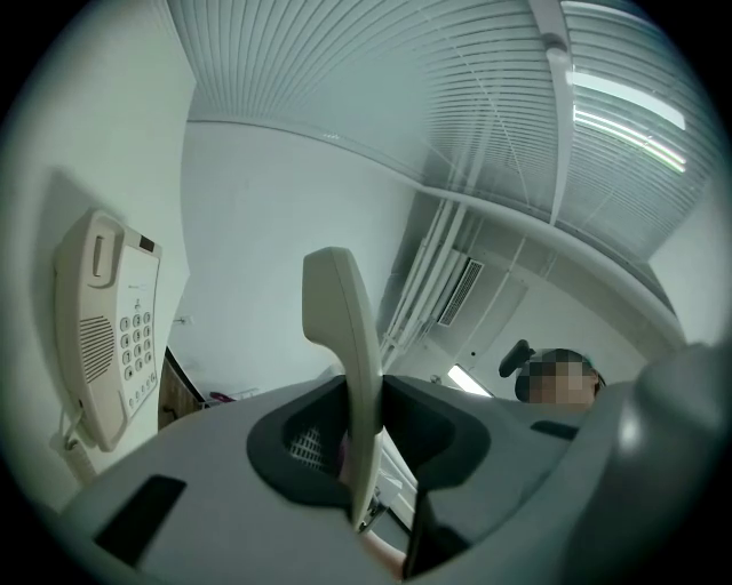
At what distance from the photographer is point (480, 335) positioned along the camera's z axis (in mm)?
2005

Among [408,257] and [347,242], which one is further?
[408,257]

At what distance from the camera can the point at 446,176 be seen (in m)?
0.958

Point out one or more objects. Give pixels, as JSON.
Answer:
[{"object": "handset", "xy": [343, 342]}]

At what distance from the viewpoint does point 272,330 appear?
1.573 m

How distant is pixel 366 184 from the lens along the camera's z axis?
1.286m

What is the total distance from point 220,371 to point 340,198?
6.798 ft

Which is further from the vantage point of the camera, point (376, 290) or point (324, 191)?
point (376, 290)

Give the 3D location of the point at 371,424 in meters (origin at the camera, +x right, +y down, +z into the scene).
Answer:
(0.003, 0.081, 0.090)

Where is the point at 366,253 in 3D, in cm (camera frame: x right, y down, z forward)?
(-0.1, -40.2, 173.6)

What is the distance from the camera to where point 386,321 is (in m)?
2.802

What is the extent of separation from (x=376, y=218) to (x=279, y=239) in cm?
89.8

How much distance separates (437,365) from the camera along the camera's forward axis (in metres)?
2.437

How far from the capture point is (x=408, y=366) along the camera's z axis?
283.3cm

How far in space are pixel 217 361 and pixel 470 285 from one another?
2.739m

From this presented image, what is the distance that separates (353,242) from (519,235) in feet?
5.972

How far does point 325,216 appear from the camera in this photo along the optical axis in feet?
4.115

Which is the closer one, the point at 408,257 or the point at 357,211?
the point at 357,211
